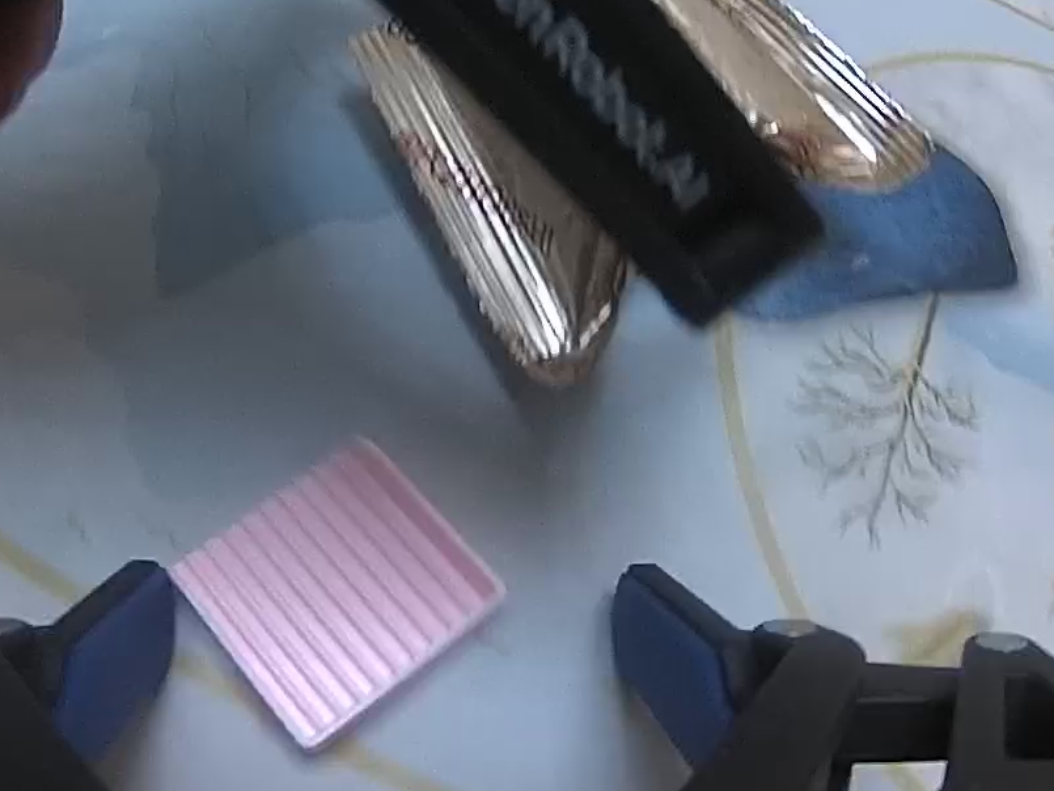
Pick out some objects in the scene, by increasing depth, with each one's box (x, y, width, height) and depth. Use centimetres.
1. pink ridged square: [173, 440, 330, 309]; 16.6 cm
2. gold foil snack packet: [351, 25, 276, 361]; 18.6 cm

